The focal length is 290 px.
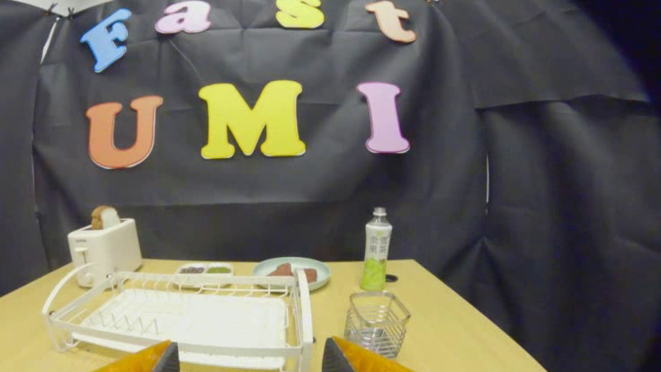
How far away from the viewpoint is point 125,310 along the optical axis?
406 millimetres

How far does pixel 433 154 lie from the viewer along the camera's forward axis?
3.388 ft

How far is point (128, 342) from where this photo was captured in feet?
0.863

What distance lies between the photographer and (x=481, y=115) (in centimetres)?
104.7

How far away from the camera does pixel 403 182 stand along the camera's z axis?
1.016m

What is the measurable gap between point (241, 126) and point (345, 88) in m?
0.404

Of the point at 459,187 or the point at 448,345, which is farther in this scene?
the point at 459,187

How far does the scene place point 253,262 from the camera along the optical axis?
854 mm

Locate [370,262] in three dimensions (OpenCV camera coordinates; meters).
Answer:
(0.100, 0.197, 0.648)

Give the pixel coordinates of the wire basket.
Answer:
[378,323]

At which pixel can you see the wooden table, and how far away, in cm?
(460,349), 37.5 cm

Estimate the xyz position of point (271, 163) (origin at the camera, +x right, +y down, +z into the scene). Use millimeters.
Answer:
(-194, -86, 955)

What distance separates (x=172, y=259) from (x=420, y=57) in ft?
4.298

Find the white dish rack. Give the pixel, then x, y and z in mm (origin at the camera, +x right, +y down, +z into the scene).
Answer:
(186, 319), at (-253, 277, 425)

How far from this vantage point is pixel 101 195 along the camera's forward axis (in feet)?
2.673

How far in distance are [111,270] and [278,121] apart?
0.735 m

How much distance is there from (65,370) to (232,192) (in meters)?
0.788

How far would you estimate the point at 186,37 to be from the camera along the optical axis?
0.899 m

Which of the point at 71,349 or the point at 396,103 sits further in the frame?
the point at 396,103
